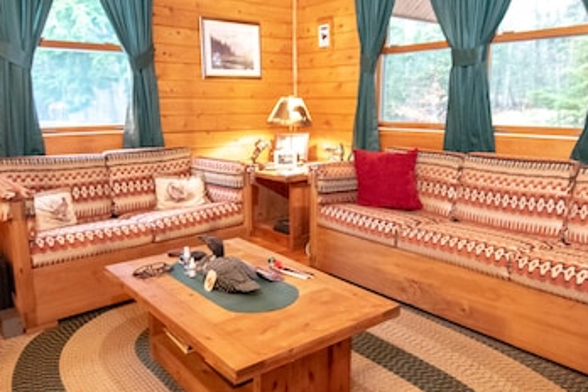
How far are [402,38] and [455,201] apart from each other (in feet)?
4.67

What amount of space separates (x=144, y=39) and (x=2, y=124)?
3.62 ft

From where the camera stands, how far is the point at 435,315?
8.94 feet

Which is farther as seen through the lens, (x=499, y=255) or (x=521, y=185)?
(x=521, y=185)

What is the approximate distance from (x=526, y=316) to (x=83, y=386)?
193 centimetres

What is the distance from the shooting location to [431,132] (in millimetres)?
3683

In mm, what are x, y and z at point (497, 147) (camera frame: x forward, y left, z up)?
(3310, -1315, 313)

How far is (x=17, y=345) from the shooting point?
2425 mm

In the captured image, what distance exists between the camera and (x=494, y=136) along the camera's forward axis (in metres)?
3.29

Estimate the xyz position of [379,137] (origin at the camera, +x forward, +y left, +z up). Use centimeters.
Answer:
(395, -66, 45)

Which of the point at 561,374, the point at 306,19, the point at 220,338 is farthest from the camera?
the point at 306,19

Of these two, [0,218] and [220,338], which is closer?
[220,338]

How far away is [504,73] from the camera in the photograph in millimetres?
3262

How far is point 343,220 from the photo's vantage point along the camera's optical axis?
10.3ft

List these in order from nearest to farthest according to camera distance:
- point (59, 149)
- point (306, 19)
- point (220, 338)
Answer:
1. point (220, 338)
2. point (59, 149)
3. point (306, 19)

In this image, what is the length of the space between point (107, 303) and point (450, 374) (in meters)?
1.80

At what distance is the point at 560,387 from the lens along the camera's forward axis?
2.09 meters

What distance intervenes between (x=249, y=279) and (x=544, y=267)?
1278mm

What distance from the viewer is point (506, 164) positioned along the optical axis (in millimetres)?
2966

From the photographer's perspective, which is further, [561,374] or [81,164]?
[81,164]

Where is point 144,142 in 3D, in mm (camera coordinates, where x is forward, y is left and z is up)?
(3685, 1091, 390)

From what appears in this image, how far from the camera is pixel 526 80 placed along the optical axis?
3166mm

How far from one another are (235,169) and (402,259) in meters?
1.27
